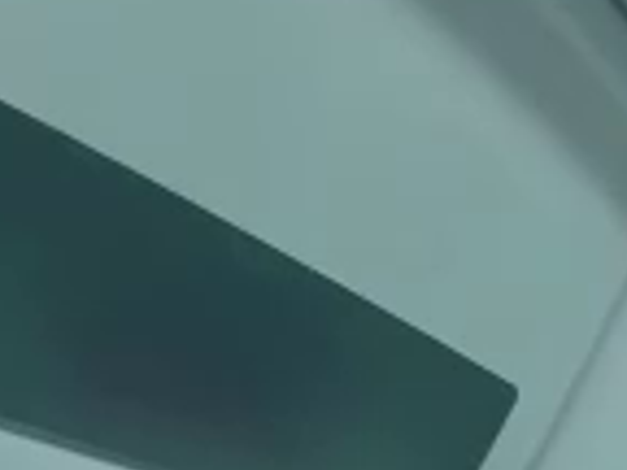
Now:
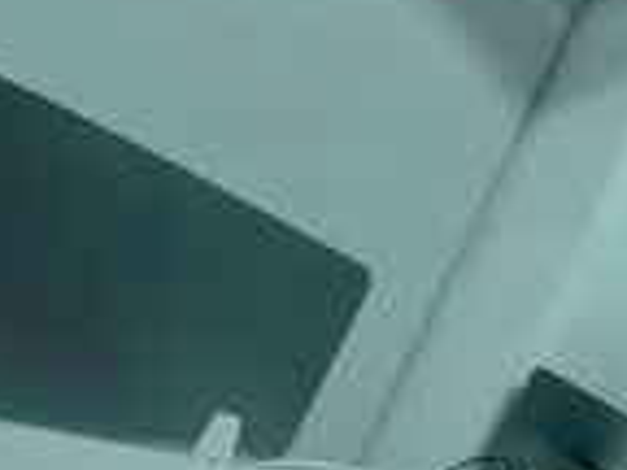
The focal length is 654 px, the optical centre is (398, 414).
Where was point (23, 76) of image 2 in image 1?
[238, 219]
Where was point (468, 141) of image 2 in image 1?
[593, 268]
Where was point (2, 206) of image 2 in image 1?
[251, 335]
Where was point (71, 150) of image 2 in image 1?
[304, 294]
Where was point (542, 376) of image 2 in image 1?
out of view
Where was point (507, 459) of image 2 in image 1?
out of view
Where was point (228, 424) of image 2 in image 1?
out of view
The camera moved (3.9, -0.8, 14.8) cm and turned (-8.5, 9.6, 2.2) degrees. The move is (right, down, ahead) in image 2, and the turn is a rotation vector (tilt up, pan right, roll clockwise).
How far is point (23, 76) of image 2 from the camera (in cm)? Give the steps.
Match in image 1: (238, 219)
Lens distortion: too large to triangulate
Depth ≈ 59.4 cm
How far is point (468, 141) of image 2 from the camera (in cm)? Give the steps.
Match in image 1: (593, 268)
Lens distortion: too large to triangulate
Depth ≈ 109.2 cm
